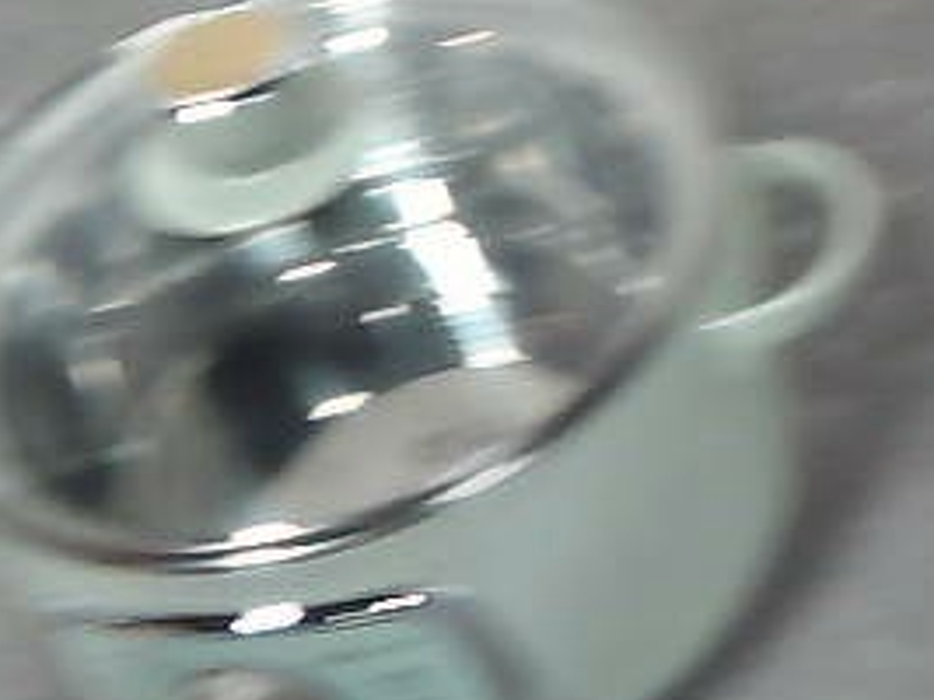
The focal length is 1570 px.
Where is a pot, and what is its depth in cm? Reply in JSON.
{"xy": [334, 362], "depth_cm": 54.2}
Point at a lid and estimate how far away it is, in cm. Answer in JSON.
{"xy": [295, 274], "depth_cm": 51.9}
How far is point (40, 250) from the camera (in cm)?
48.4
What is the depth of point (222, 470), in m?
0.53
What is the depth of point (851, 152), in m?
0.60
